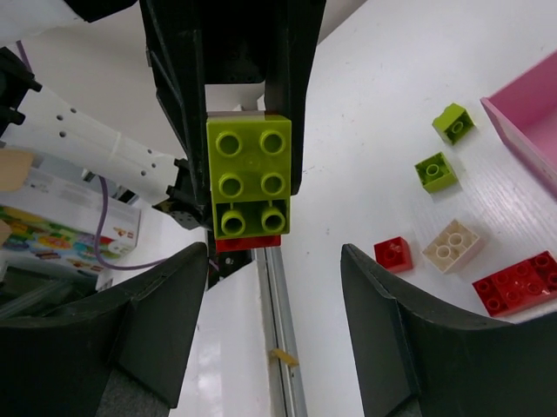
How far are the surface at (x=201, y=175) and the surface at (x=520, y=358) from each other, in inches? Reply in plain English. The surface at (x=520, y=358) lies at a distance from the surface at (x=201, y=175) of about 4.8 inches.
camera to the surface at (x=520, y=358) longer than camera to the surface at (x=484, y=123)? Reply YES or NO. NO.
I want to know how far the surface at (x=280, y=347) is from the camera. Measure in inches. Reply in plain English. The surface at (x=280, y=347) is at a depth of 17.2 inches.
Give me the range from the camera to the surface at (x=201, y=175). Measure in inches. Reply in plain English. Looking through the camera, the surface at (x=201, y=175) is about 5.5 inches away.
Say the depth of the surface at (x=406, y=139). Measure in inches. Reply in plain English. The camera's distance to the surface at (x=406, y=139) comes out to 16.9 inches.
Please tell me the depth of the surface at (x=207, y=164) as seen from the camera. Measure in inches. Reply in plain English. The surface at (x=207, y=164) sits 5.3 inches from the camera.
